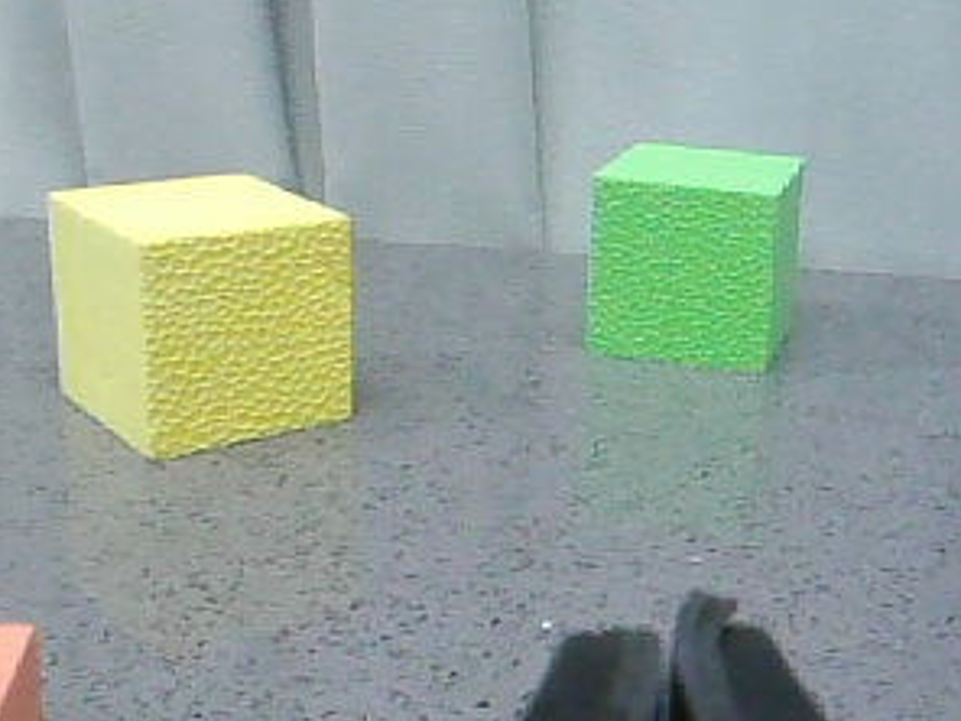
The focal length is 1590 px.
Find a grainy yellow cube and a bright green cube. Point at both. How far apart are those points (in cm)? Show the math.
Grainy yellow cube: at (199, 287), depth ≈ 41.4 cm
Bright green cube: at (693, 274), depth ≈ 50.8 cm
Offset in the image plane ≈ 13.0 cm
Depth offset = 50.8 - 41.4 = 9.4 cm
Straight-line distance = √(offset in the image plane² + depth offset²) = √(13.0² + 9.4²) = 16.0 cm
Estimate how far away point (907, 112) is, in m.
0.628
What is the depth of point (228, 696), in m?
0.312
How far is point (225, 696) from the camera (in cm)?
31.2
